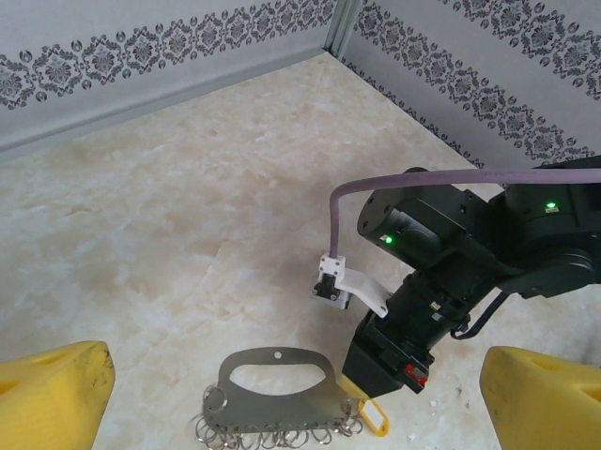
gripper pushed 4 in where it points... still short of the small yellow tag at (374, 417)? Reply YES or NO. YES.
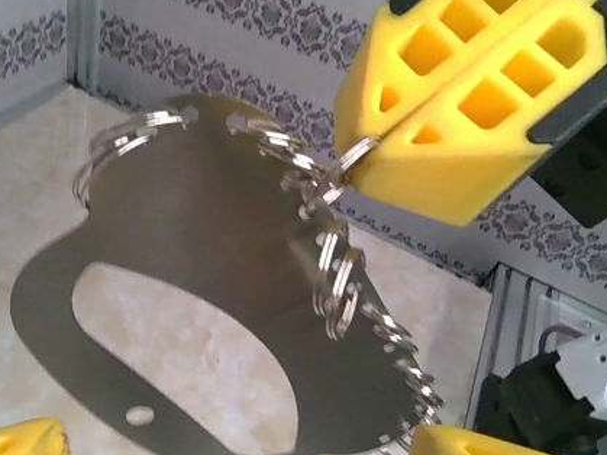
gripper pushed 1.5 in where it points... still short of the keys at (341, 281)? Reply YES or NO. YES.
